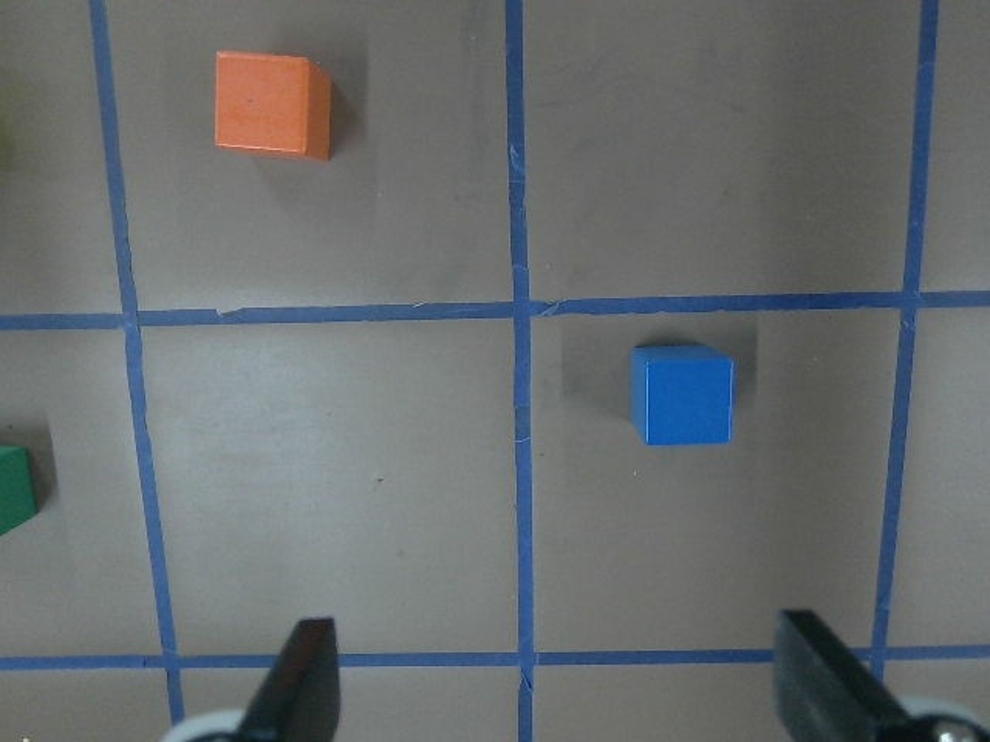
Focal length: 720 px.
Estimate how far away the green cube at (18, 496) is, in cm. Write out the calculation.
True size ≈ 5.0 cm
Endpoints: (18, 447), (18, 524)
Size in pixels = 524 - 447 = 77 px
Distance = focal length × true size / size in pixels = 720 × 5.0 / 77 = 46.8 cm
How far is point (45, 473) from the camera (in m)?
0.47
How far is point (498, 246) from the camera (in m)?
0.44
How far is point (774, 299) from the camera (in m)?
0.44
